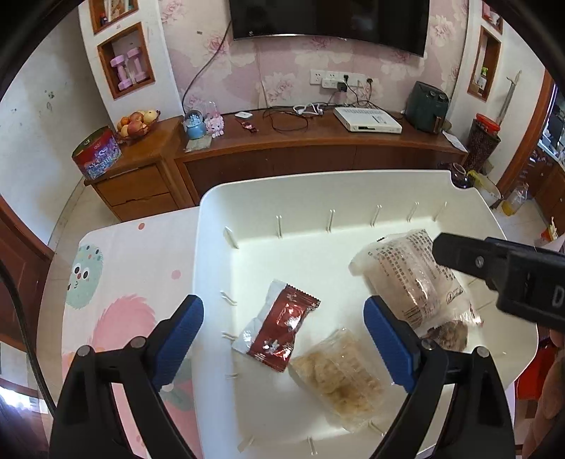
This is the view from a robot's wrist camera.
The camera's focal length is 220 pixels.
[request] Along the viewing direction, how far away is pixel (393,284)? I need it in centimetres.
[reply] approx. 18.1 cm
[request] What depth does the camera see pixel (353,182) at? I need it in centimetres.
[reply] approx. 20.4 cm
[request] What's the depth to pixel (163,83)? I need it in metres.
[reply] approx. 0.785 m
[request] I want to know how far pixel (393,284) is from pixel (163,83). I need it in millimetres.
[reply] approx. 1267 mm
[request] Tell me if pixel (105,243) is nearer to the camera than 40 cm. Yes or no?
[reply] yes
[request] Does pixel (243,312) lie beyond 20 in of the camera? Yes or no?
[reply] no
